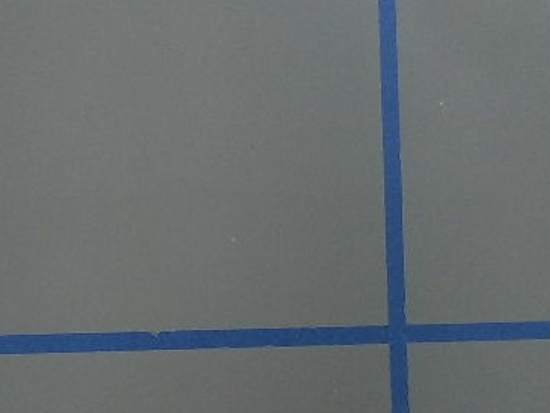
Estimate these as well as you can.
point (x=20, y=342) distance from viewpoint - 0.359 meters
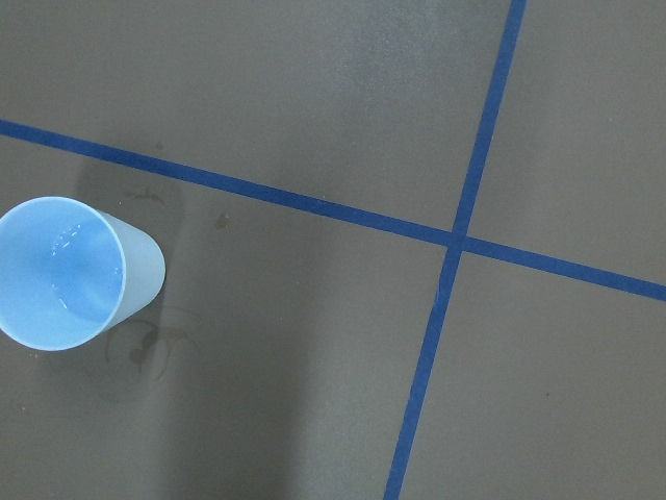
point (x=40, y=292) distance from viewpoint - 0.278 meters
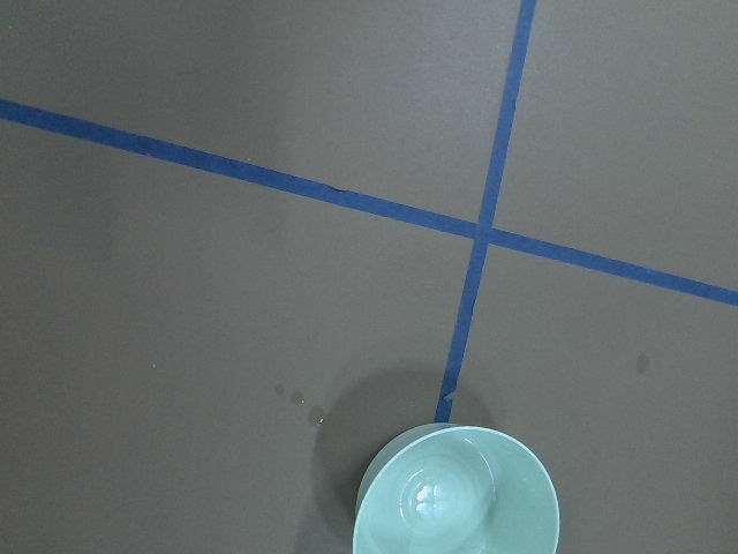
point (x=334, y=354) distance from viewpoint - 0.316 meters
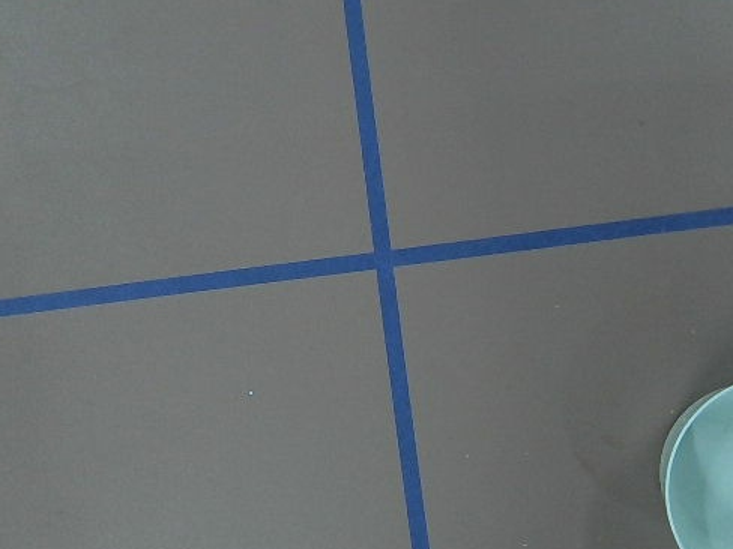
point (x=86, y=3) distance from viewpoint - 0.429 meters
